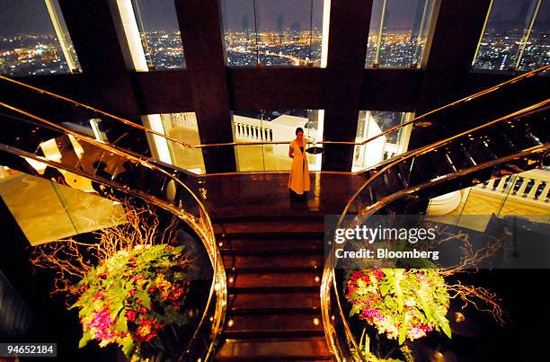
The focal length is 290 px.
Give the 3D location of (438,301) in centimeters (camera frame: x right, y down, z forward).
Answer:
(194, 143, 341)

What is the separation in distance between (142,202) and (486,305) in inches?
263

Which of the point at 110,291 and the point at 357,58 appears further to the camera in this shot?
the point at 357,58

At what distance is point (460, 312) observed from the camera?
5.05 meters

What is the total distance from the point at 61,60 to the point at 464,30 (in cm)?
910

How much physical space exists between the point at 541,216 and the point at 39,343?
35.8ft

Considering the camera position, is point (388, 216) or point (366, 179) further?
point (366, 179)

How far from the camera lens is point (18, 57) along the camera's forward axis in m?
7.01

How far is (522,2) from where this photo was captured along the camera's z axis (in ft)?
19.0

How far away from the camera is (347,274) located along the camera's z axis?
3.85 metres

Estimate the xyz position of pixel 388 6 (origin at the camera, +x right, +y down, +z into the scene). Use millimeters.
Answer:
(2546, -3904, 6430)

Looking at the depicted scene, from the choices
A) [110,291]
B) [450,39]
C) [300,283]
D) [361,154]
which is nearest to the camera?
[110,291]

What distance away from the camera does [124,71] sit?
6711 mm

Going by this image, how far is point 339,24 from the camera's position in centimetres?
603

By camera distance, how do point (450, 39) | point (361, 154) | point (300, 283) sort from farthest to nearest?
point (361, 154)
point (450, 39)
point (300, 283)

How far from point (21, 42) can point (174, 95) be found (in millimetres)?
3762

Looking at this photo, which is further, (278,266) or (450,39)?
(450,39)

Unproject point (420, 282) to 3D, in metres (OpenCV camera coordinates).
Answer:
(1.74, 1.21, 3.43)

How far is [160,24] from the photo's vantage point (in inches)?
274

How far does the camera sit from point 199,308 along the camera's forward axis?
4.79 metres

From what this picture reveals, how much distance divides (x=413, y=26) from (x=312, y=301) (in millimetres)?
6240

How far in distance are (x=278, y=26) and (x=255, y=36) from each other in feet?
1.90

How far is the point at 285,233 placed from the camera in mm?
4992
